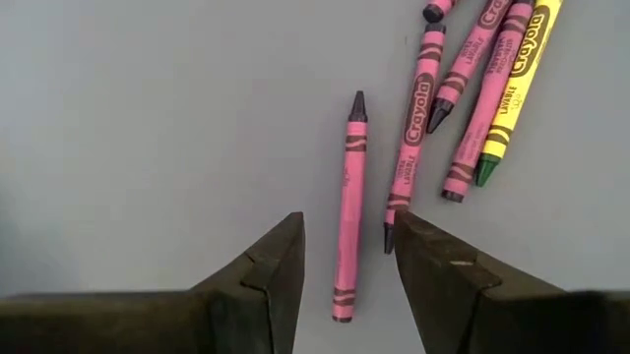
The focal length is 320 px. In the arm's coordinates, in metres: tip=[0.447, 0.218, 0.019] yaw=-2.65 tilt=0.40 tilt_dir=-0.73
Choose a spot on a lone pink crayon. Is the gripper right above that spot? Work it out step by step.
Lone pink crayon: pixel (348, 206)
Where the gripper would land: (347, 225)
Offset right in the picture: about 0.001 m
Offset up in the picture: about 0.008 m
Picture right, in the arm's axes = (cos(yaw), sin(yaw)) = (cos(-2.65), sin(-2.65)) = (-0.882, -0.472)
Picture up, in the arm's axes = (-sin(yaw), cos(yaw)) = (0.472, -0.882)
Move = offset right * picture right + offset up * picture up = 0.001 * (-0.882, -0.472) + 0.008 * (0.472, -0.882) = (0.003, -0.008) m
Goal = tip + move = (0.447, 0.218) + (0.003, -0.008) = (0.450, 0.210) m
Length of the move = sqrt(0.003^2 + (-0.008)^2) = 0.009 m
Lined up (within 0.02 m)? 0.009 < 0.02, so yes
